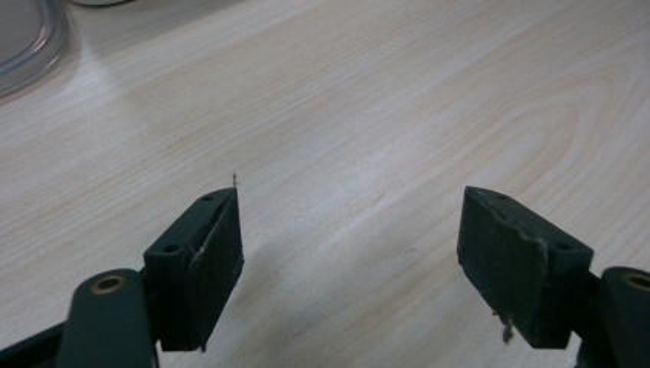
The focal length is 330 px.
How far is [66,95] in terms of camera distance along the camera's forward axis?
148 millimetres

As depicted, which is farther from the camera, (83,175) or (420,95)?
(420,95)

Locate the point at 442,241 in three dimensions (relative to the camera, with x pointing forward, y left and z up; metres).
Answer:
(0.123, -0.043, -0.021)

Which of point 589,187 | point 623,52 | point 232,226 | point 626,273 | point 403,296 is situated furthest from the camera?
point 623,52

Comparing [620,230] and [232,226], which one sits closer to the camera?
[232,226]

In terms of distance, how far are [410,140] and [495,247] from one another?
0.073 metres

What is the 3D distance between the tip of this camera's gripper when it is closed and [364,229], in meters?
0.015

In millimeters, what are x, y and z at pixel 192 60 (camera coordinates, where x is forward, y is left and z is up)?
(161, 64, 60)

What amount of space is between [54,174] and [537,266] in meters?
0.163

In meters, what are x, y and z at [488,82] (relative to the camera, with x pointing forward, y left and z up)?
(0.163, -0.080, 0.050)

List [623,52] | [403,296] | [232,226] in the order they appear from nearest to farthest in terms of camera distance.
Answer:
1. [232,226]
2. [403,296]
3. [623,52]

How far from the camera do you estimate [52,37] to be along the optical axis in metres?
0.159

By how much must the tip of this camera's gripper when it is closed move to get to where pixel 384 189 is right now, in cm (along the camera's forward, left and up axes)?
(1.9, -1.4, 0.5)

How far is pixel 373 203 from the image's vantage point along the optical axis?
129mm

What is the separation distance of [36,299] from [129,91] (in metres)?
0.091

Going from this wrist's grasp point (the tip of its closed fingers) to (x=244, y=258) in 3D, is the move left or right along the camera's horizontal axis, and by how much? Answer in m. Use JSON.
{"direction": "left", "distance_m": 0.038}

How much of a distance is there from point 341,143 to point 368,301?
0.065 metres

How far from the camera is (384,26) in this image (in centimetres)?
17.8

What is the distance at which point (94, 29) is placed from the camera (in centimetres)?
16.8

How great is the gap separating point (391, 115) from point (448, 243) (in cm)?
6.1

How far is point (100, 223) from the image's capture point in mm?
121

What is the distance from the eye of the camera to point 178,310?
0.065 m

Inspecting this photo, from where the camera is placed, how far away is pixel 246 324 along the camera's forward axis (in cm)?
10.8

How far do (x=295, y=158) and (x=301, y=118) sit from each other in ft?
0.069

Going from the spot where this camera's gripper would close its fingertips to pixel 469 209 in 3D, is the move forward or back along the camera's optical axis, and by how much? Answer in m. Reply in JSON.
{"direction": "back", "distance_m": 0.022}

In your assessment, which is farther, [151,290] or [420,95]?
[420,95]

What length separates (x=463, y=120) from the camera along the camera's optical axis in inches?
5.94
